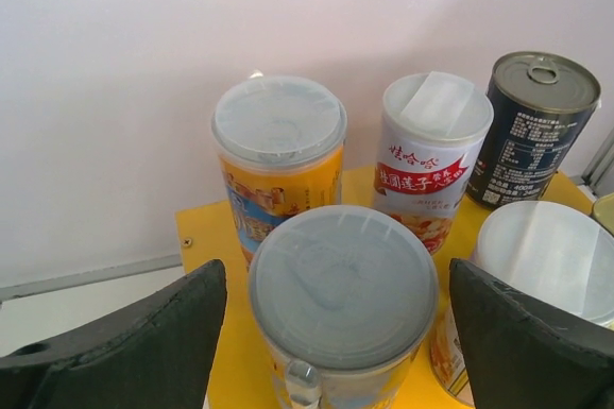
[request] If the image centre were the origin and the x-axis pointed left, would the white-red can at (438, 116)'s x value be positive or negative?
[reply] Negative
[request] Consider two claims. First: the pale lid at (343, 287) is farther from the lens than the grey-lidded can at (544, 96). Second: the grey-lidded can at (544, 96) is farther from the lens than the pale lid. Which one is correct, the second claim or the first claim?
[reply] The second claim
[request] If a loop walks image rows from top to bottom, which of the grey-lidded can at (544, 96) or the pale lid does it hit last?
[reply] The pale lid
[request] When pixel columns are numbered from the left, which object has the smaller column index, the grey-lidded can at (544, 96) or the pale lid?
[reply] The pale lid
[request] Would you be wrong to say the white-red can at (438, 116) is in neither the centre nor the right of the picture?
[reply] Yes
[request] If this photo were flipped horizontally, left to right, would the grey-lidded can at (544, 96) be on the left or right side of the pale lid?
[reply] Left
